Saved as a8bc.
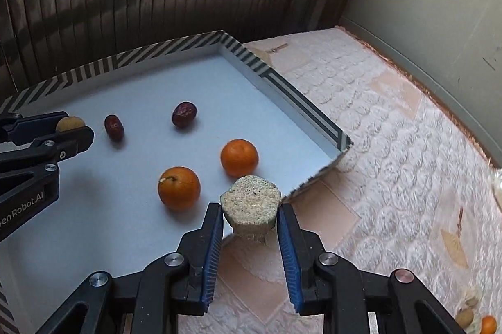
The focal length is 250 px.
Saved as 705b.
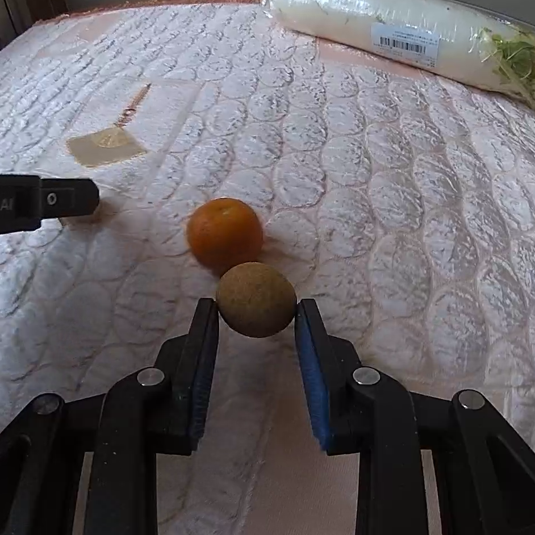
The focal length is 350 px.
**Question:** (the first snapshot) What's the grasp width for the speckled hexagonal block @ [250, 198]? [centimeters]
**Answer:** 2.9 centimeters.

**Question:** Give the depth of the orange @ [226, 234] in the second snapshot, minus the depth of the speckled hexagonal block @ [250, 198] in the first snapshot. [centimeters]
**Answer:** 2.6 centimeters.

